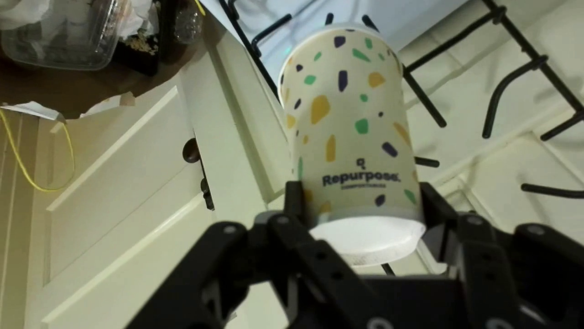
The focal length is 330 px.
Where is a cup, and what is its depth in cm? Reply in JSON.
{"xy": [351, 123], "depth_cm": 16.0}
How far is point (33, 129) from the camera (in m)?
1.51
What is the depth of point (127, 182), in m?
0.98
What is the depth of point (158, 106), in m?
1.05
